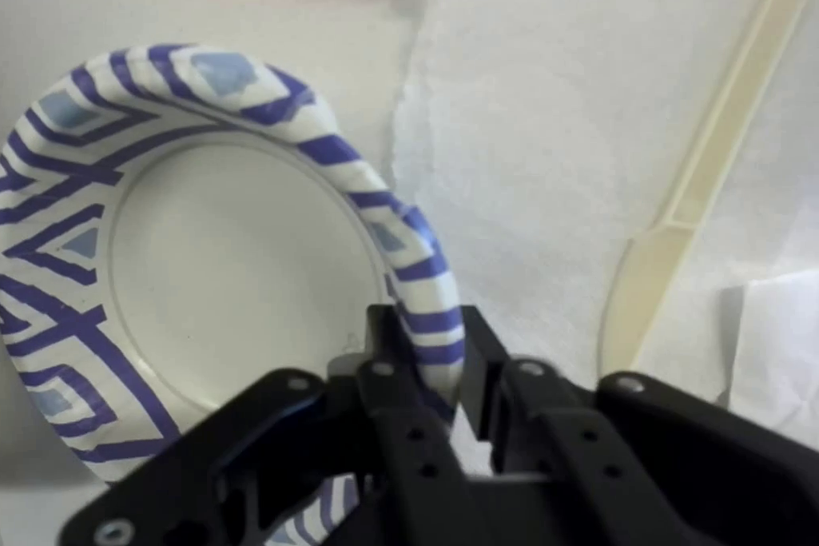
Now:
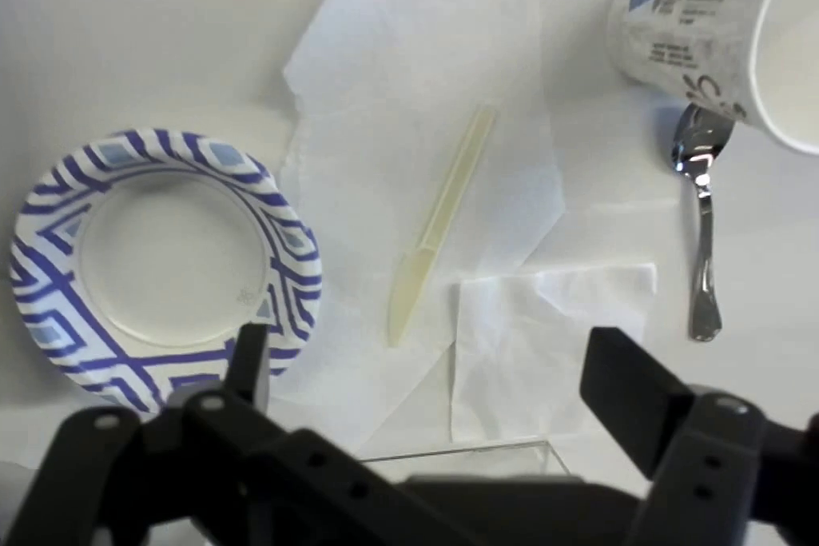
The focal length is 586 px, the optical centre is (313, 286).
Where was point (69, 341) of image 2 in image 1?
[87, 413]
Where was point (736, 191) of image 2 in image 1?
out of view
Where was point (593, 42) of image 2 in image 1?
out of view
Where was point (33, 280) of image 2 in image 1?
[20, 324]
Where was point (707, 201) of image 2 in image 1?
out of view
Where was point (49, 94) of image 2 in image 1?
[16, 25]
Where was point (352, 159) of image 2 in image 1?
[527, 73]
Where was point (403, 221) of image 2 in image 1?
[627, 181]
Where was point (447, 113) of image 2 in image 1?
out of view
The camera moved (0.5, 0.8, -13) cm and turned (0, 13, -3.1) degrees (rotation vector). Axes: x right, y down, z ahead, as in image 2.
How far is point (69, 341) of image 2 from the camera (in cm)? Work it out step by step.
Match in image 1: (87, 413)
Lens distortion: small
Corrected for the turn = (87, 413) rotated by (0, -13, 3.1) degrees = (-91, 411)
Parallax in x = -91 - 69 = -160 px
Pixels from centre = -91 - 313 = -404 px
Depth = (focal length · move right - pixels from centre · move ahead) / parallax = (586 · 0.5 - (-404) · (-13)) / (-160) = (293 - 5252) / (-160) = -4959 / (-160) = 31.0 cm
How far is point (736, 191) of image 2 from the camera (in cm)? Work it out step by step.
Match in image 1: out of view, so can't triangulate
Estimated depth ≈ 33.2 cm
